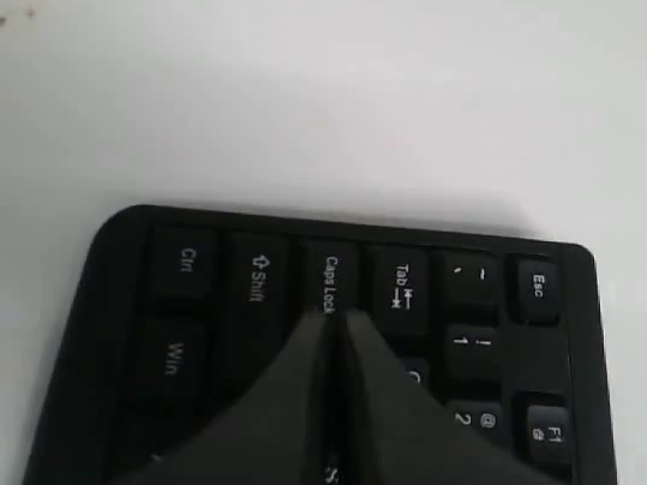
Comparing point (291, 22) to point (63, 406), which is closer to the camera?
point (63, 406)

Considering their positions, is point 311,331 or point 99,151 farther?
point 99,151

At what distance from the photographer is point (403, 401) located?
81mm

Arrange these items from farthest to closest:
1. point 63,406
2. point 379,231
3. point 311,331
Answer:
point 379,231, point 63,406, point 311,331

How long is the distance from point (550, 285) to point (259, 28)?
0.398ft

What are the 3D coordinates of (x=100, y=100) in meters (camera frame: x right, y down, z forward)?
(-0.067, -0.043, 0.178)

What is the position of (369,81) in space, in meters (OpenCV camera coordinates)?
(0.015, -0.054, 0.194)

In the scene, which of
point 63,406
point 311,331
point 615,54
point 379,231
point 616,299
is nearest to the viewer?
point 311,331

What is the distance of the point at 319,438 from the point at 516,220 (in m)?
0.13

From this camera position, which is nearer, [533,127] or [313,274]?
[313,274]

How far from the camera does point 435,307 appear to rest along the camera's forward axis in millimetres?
155

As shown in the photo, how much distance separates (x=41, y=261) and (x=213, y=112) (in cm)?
6.5

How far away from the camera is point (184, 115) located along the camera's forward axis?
0.18 meters

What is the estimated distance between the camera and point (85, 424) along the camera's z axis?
14.0 cm

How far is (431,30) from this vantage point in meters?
0.20

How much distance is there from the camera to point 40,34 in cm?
18.2

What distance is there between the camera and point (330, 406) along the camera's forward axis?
102 mm

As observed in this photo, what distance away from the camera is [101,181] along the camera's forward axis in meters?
0.17

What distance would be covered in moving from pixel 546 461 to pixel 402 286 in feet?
0.18

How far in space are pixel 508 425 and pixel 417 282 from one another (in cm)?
4.1

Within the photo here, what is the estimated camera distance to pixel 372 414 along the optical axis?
0.254 ft

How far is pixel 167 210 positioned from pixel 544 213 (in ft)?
0.38

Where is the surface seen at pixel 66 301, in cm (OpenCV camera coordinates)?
(-6.8, 1.6, 16.0)
